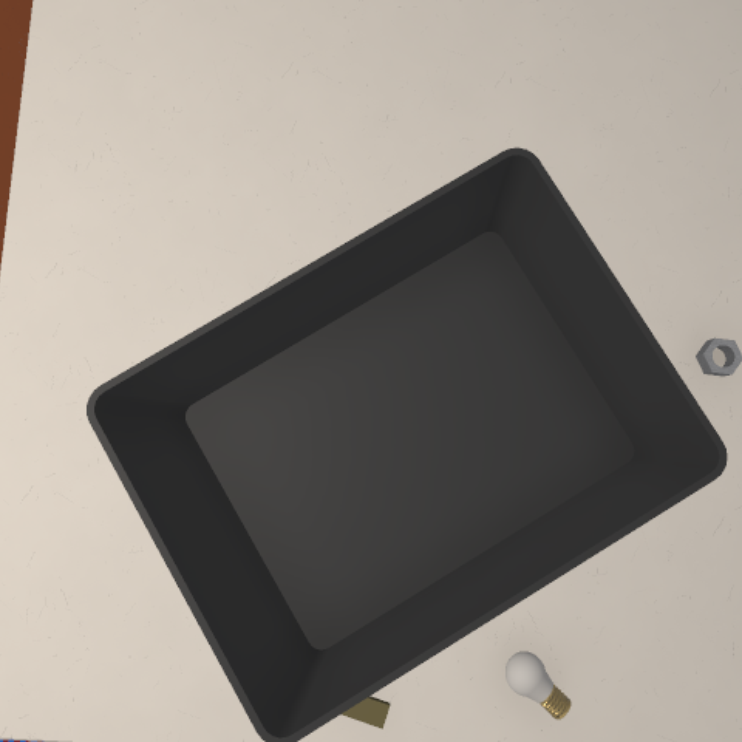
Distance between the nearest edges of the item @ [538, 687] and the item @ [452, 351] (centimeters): 6.5
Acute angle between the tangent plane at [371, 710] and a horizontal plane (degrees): 1
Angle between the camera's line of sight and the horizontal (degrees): 82
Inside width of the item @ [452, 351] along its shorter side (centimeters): 20.4
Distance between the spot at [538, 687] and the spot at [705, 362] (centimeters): 26.0
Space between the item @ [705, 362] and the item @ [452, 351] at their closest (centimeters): 7.2
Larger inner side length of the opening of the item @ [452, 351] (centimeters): 27.7
